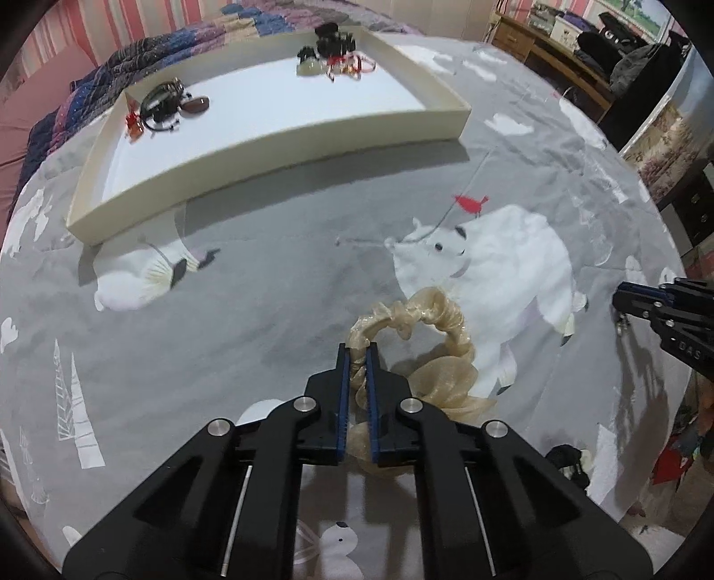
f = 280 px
Operator: What's the camera's distance to the spot at pixel [360, 339], in mm? No need to be exact.
Robot: 113
Operator: What's the camera depth reading for the cream tray at [285, 133], in mm? No need to be exact.
Robot: 149
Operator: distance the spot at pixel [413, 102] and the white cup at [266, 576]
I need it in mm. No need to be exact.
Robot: Not in frame
